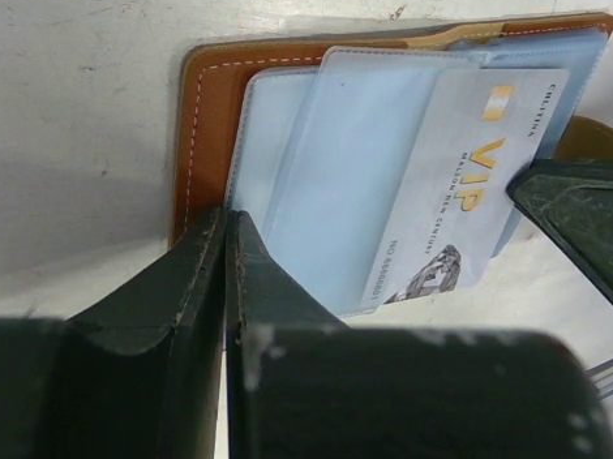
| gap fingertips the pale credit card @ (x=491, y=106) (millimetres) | 88 |
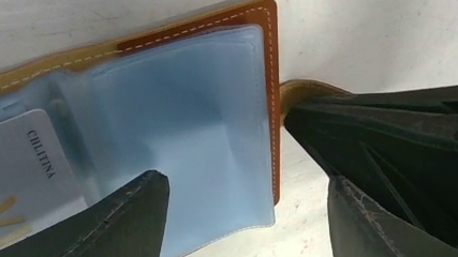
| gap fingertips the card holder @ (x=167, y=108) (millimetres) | 35 |
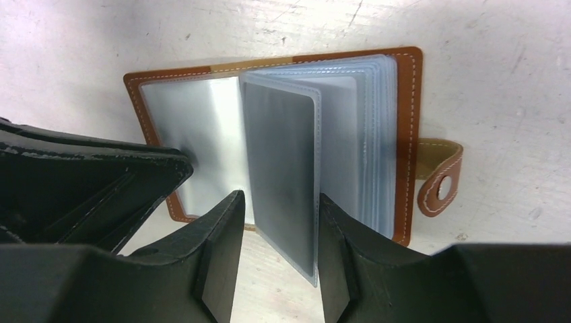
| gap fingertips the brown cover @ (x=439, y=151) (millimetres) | 81 |
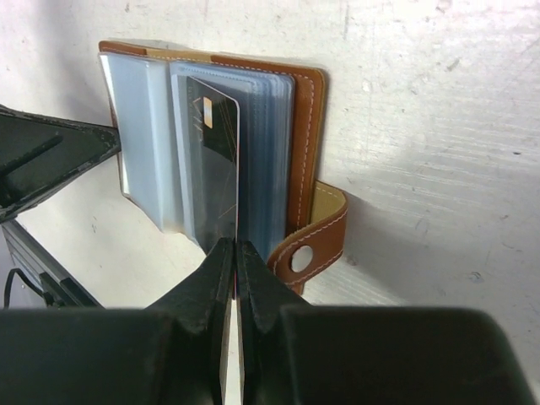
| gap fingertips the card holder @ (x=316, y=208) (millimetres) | 37 |
